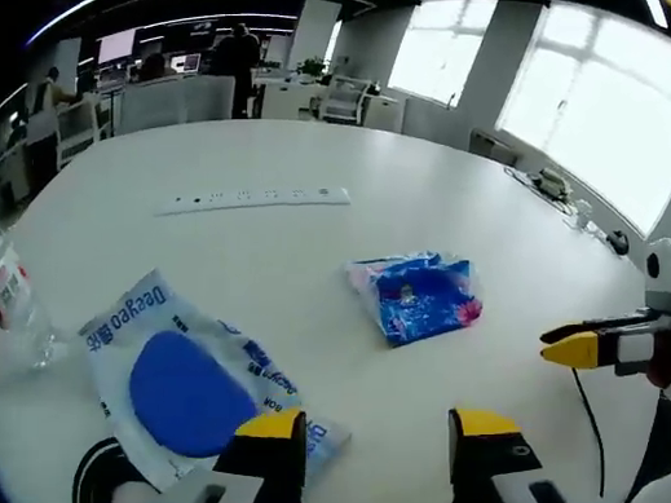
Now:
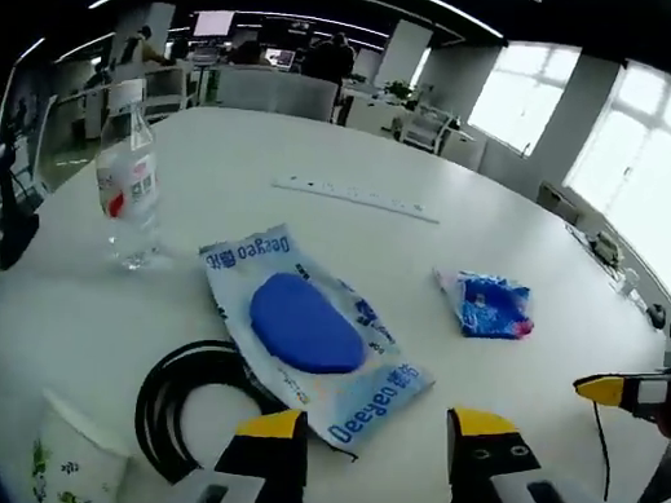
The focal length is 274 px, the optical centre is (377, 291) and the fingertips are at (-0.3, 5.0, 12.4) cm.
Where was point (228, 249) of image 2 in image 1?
[103, 323]
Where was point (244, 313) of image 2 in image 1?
[126, 399]
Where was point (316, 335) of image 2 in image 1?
[200, 407]
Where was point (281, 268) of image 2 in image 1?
[158, 326]
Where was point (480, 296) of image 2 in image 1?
[405, 288]
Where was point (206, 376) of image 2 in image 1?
[119, 476]
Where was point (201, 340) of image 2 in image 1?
[103, 439]
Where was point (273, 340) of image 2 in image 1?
[157, 428]
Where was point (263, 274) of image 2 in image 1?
[140, 341]
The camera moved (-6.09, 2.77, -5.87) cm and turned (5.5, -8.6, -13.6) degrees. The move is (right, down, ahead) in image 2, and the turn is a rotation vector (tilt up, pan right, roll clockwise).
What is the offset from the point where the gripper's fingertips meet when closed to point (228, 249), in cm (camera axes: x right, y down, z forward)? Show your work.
Match in image 1: (103, 323)
Lens distortion: too large to triangulate
Estimated depth ≈ 22.1 cm
Right of the camera ≈ -13.6 cm
Down from the camera ≈ -3.8 cm
Offset = (right, down, depth) − fingertips = (-13.6, -3.8, 22.1) − (-0.3, 5.0, 12.4) = (-13.3, -8.8, 9.7) cm
Is that point where the fingertips would close? no
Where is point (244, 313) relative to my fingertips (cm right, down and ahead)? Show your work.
Match in image 1: (126, 399)
Lens distortion: too large to triangulate
Estimated depth ≈ 19.0 cm
Right of the camera ≈ -10.1 cm
Down from the camera ≈ 1.6 cm
Offset = (right, down, depth) − fingertips = (-10.1, 1.6, 19.0) − (-0.3, 5.0, 12.4) = (-9.8, -3.4, 6.6) cm
Is that point where the fingertips would close? no
